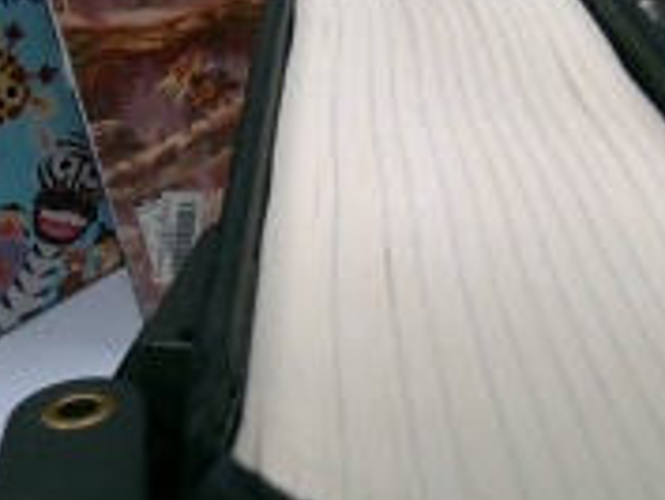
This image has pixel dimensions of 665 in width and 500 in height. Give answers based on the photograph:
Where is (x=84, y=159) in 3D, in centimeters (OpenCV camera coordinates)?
(-11.2, -4.1, 38.0)

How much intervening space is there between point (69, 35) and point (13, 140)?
2.94 inches

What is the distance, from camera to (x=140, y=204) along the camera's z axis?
13.20 inches

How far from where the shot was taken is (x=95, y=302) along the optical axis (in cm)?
39.3

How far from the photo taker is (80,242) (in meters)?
0.392

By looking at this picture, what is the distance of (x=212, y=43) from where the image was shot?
13.21 inches

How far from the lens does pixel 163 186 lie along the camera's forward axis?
339mm

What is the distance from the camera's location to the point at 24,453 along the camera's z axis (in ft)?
0.236

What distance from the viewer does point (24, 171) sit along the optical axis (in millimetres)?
359

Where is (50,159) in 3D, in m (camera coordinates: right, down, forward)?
(-0.123, -0.040, 0.367)

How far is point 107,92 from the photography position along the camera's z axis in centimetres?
31.2

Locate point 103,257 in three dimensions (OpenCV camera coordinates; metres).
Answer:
(-0.111, 0.004, 0.405)

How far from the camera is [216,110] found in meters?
0.346
